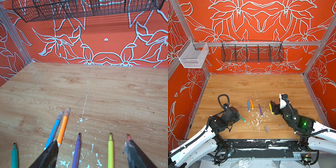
1. Looking at the wrist feed, should the fingers be moved up or down to point at the purple pen at (75, 158)?
down
2. Which way is the purple pen at (75, 158) from the fingertips, left or right, and how far? Report lengths in centimetres. Positive means right.
-4.5
3. How far must you still advance to be level with the purple pen at (75, 158)? Report lengths in centimetres.
11.2
